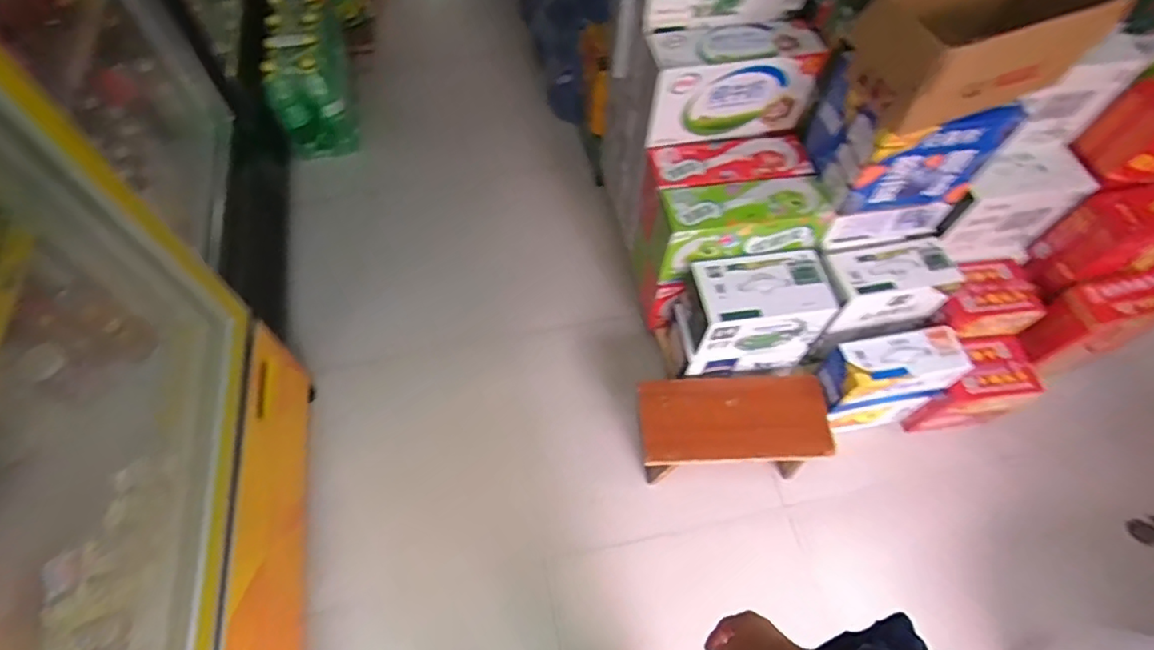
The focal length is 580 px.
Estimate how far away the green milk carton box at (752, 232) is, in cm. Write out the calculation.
Opposite edges: (648, 250), (829, 203)
Physical size ≈ 41.7 cm
Size in the image = √((829 − 648)² + (250 − 203)²) = 187 px
Depth = focal length × physical size ÷ size in the image = 580 × 41.7 ÷ 187 = 129.3 cm
